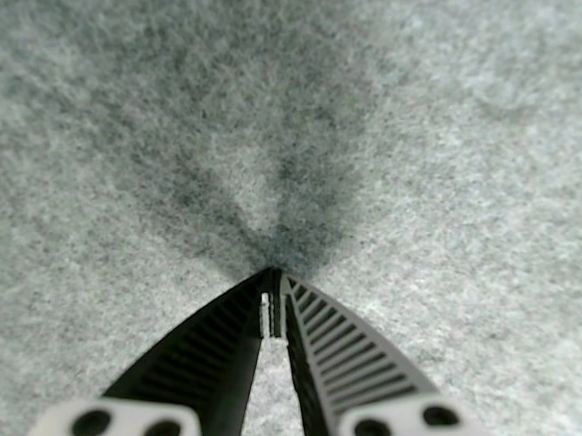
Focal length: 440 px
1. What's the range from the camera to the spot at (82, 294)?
145 mm
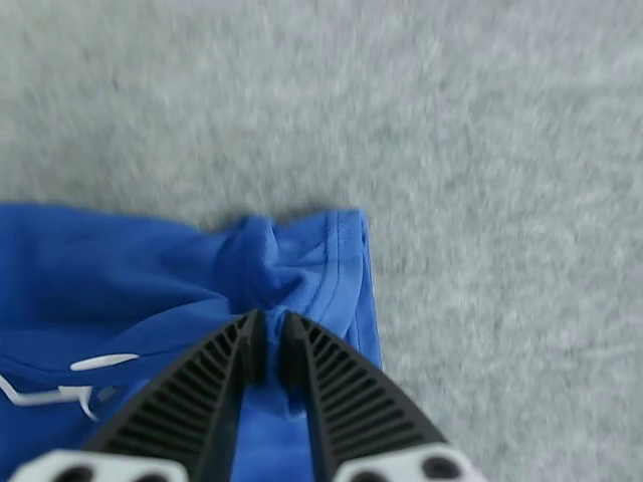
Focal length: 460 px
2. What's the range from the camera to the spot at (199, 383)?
97 mm
